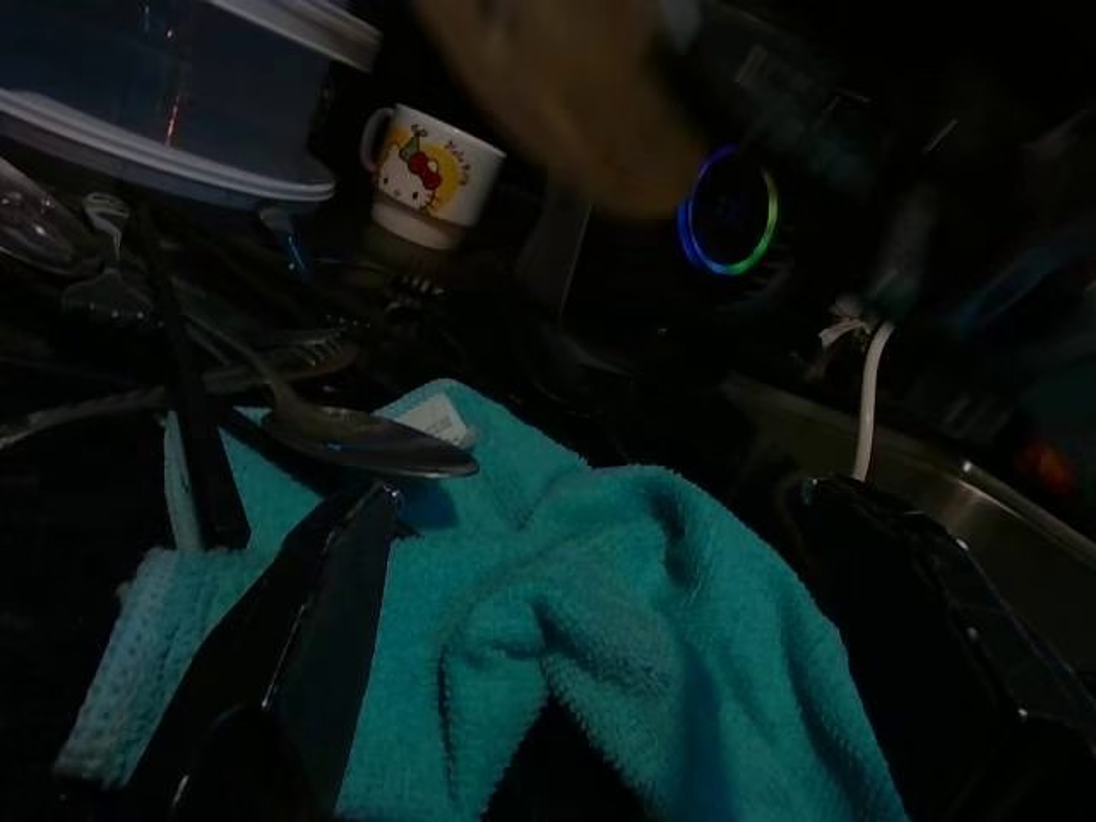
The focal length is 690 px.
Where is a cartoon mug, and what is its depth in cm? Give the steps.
Location: (435, 172)
Edge pixels: (394, 231), (444, 124)
Apparent span = sqrt((444 - 394)^2 + (231 - 124)^2) = 118 px
Real span: about 8.3 cm
Distance = focal length * real span / apparent span = 690 * 8.3 / 118 = 48.5 cm
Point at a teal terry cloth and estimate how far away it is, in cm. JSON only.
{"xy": [607, 591], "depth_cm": 15.1}
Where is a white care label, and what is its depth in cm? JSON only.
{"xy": [435, 418], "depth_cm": 22.3}
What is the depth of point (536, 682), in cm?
13.9
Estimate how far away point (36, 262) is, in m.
0.23
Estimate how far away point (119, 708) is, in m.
0.10
